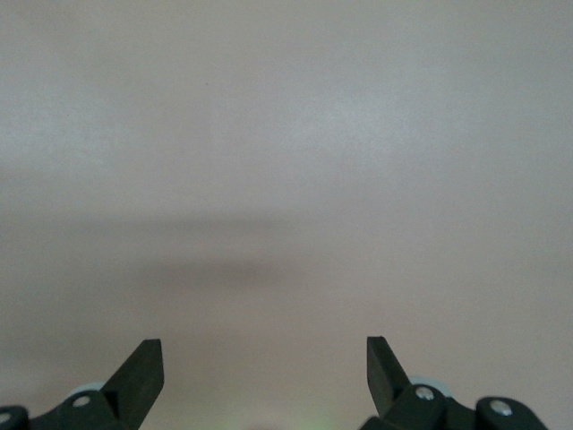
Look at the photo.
lens-to-surface at [493, 275] distance: 61.5 centimetres
distance from camera to the surface at [277, 363]: 65.6 centimetres
estimated depth of the surface at [166, 411]: 68.1 centimetres
the surface at [109, 277] z distance from camera: 63.7 centimetres
